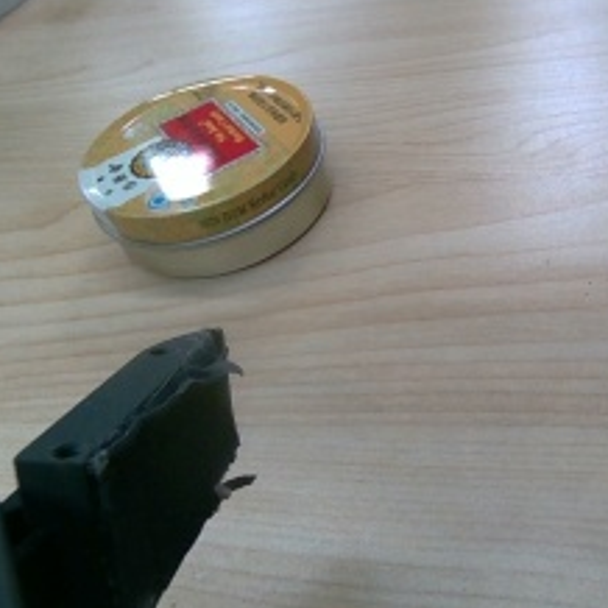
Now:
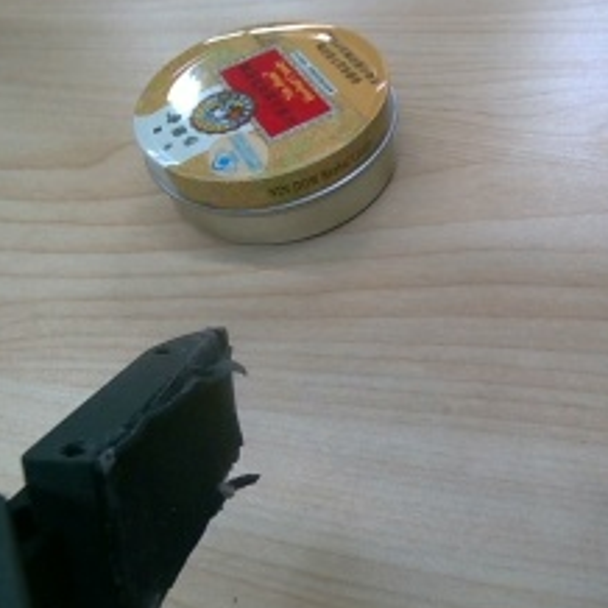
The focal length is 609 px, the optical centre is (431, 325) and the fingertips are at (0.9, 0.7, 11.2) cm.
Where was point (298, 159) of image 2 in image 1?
[226, 191]
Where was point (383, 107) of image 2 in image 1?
[306, 140]
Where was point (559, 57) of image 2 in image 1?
[479, 88]
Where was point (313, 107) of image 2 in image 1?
[243, 146]
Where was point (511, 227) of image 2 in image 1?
[439, 238]
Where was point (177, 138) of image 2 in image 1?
[117, 184]
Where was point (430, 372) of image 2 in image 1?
[363, 376]
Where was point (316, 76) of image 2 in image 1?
[247, 120]
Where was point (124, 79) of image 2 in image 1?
[80, 147]
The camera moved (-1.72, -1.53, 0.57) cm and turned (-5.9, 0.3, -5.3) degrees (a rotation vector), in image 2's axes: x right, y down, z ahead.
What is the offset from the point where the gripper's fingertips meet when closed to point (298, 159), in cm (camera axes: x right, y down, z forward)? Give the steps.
In image 1: (226, 191)
Lens distortion: small
Without the rotation = (226, 191) rotated by (5.9, -0.3, 5.3) degrees = (233, 104)
Disparity in x = 233 - 298 = -65 px
Pixels from centre = 233 - 431 = -198 px
Depth = (focal length * move right - pixels from centre * move ahead) / disparity = (609 * (-1.72) - (-198) * 0.57) / (-65) = (-1047.48 - (-112.86)) / (-65) = -934.62 / (-65) = 14.4 cm
Right of the camera = (x - centre x) * depth / focal length = (298 - 431) * 14.4 / 609 = -3.1 cm
Down from the camera = (y - centre y) * depth / focal length = (159 - 325) * 14.4 / 609 = -3.9 cm
Offset = (right, down, depth) - fingertips = (-3.1, -3.9, 14.4) - (0.9, 0.7, 11.2) = (-4.0, -4.6, 3.2) cm
Between the fingers? no
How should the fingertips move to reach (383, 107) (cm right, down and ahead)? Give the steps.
In image 1: (306, 140)
Lens distortion: small
Without the rotation = (306, 140) rotated by (5.9, -0.3, 5.3) degrees = (319, 57)
Disparity in x = 319 - 383 = -64 px
Pixels from centre = 319 - 431 = -112 px
Depth = (focal length * move right - pixels from centre * move ahead) / disparity = (609 * (-1.72) - (-112) * 0.57) / (-64) = (-1047.48 - (-63.84)) / (-64) = -983.64 / (-64) = 15.4 cm
Right of the camera = (x - centre x) * depth / focal length = (383 - 431) * 15.4 / 609 = -1.2 cm
Down from the camera = (y - centre y) * depth / focal length = (107 - 325) * 15.4 / 609 = -5.5 cm
Offset = (right, down, depth) - fingertips = (-1.2, -5.5, 15.4) - (0.9, 0.7, 11.2) = (-2.1, -6.2, 4.2) cm
Between the fingers? no
